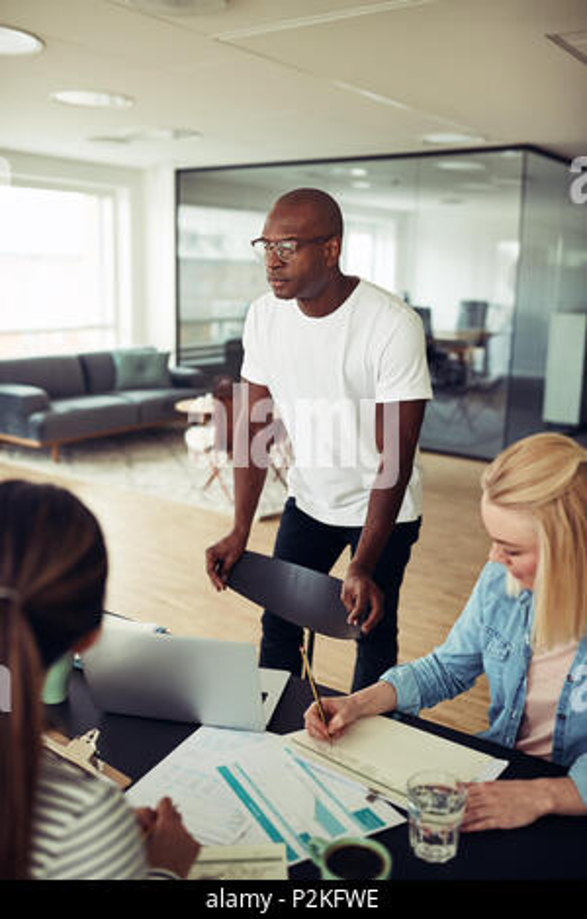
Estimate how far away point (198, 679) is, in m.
1.37
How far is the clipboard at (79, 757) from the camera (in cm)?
127.1
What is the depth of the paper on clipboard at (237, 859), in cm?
105.4
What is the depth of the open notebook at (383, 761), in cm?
131.6
